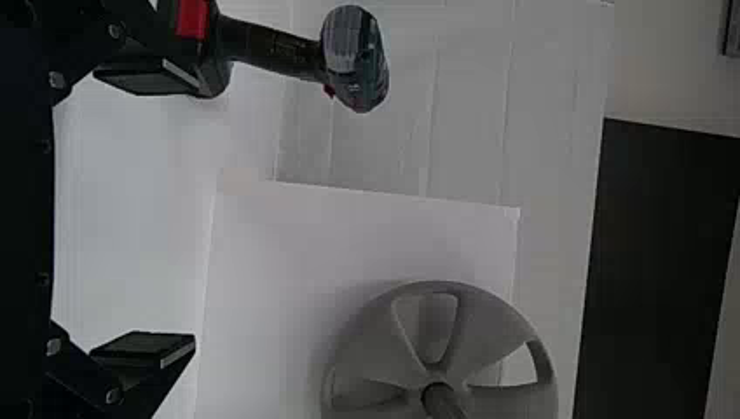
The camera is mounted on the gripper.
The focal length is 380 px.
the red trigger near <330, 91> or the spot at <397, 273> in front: The red trigger near <330, 91>
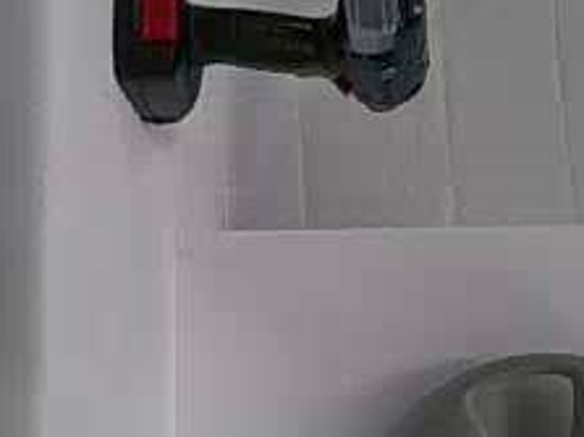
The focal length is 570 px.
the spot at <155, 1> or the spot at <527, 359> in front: The spot at <155, 1>
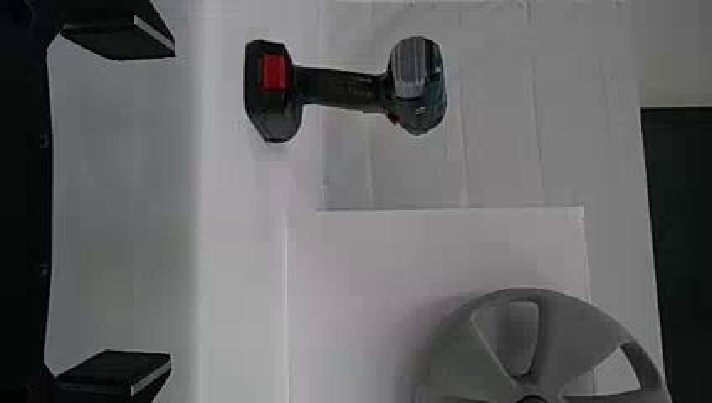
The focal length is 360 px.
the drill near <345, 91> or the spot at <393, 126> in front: The drill near <345, 91>
